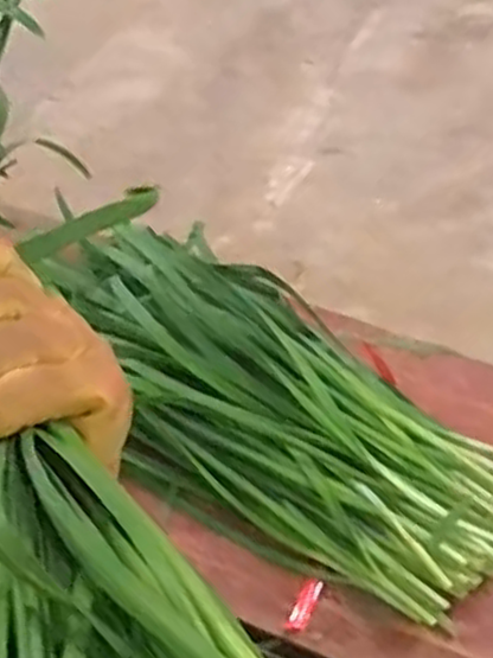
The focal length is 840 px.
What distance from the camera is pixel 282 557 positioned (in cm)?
59.5

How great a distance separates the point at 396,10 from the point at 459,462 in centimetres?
142.2

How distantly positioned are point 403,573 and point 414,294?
71.6 centimetres

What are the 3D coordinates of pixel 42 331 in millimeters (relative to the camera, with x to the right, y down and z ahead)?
(-74, 2, 313)

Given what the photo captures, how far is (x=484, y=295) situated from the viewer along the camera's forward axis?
121.7cm

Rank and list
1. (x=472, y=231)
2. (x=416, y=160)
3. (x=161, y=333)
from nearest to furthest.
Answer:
(x=161, y=333) → (x=472, y=231) → (x=416, y=160)

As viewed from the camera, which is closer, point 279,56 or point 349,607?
point 349,607

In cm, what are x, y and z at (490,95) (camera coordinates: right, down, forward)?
(45.9, -43.6, 158.5)

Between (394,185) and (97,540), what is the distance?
1.209 meters

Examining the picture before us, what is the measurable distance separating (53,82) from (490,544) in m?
1.356

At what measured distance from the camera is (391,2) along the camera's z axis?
178.6 cm

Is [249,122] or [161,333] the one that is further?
[249,122]

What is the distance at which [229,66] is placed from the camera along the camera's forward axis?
166.9cm

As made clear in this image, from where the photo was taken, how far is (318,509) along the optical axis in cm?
57.5

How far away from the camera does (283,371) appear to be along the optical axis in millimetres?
610

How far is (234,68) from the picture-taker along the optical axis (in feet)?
5.465

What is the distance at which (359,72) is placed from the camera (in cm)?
163.5

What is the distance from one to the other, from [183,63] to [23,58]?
29.3 centimetres

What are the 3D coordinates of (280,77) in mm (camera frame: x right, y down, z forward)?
(68, -472, 1637)

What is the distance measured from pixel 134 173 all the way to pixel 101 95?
246 mm

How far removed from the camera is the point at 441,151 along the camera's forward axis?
1.461 metres

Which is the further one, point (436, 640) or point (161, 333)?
point (161, 333)

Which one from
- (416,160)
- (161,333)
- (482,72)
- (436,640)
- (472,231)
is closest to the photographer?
(436,640)
